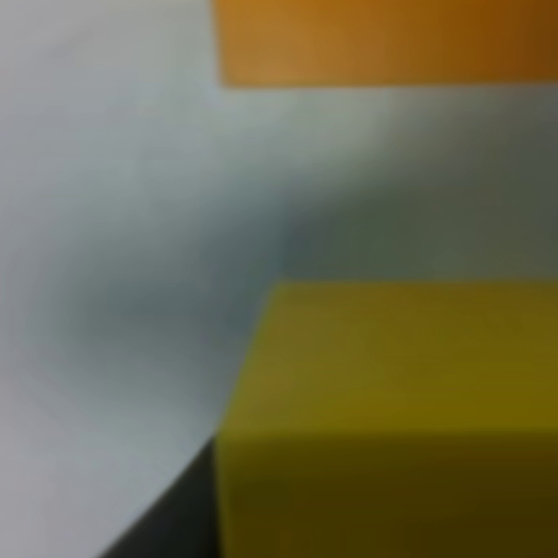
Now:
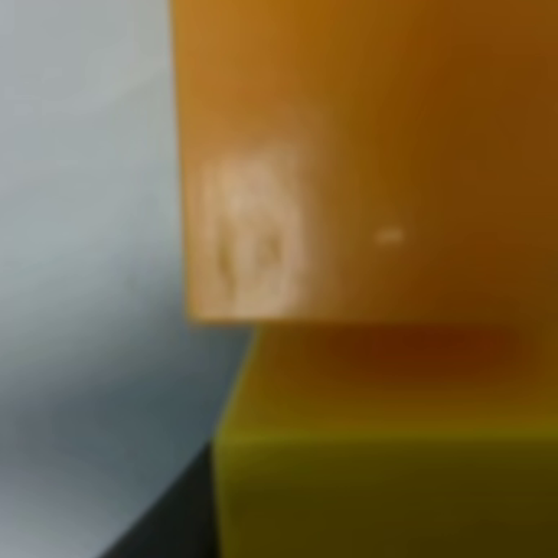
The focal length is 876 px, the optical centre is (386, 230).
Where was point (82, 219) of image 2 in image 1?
[142, 80]
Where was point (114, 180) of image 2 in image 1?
[168, 44]
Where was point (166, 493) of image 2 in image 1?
on the gripper
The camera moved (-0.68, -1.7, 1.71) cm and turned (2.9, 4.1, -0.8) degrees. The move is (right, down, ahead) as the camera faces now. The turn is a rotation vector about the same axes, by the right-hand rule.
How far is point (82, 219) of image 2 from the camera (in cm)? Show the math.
Same point in image 1: (142, 80)
Lens distortion: small
Corrected for the turn = (142, 80) rotated by (-2.9, -4.1, 0.8) degrees = (77, 119)
Disparity in y = 119 - 219 = -100 px
Pixels from centre = 119 - 230 = -111 px
Depth = (focal length * move down - pixels from centre * move ahead) / disparity = (876 * (-1.7) - (-111) * 1.71) / (-100) = (-1489.2 - (-189.81)) / (-100) = -1299.39 / (-100) = 13.0 cm
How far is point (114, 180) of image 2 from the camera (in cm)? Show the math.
Same point in image 1: (168, 44)
Lens distortion: small
Corrected for the turn = (168, 44) rotated by (-2.9, -4.1, 0.8) degrees = (105, 83)
Disparity in y = 83 - 180 = -97 px
Pixels from centre = 83 - 230 = -147 px
Depth = (focal length * move down - pixels from centre * move ahead) / disparity = (876 * (-1.7) - (-147) * 1.71) / (-97) = (-1489.2 - (-251.37)) / (-97) = -1237.83 / (-97) = 12.8 cm
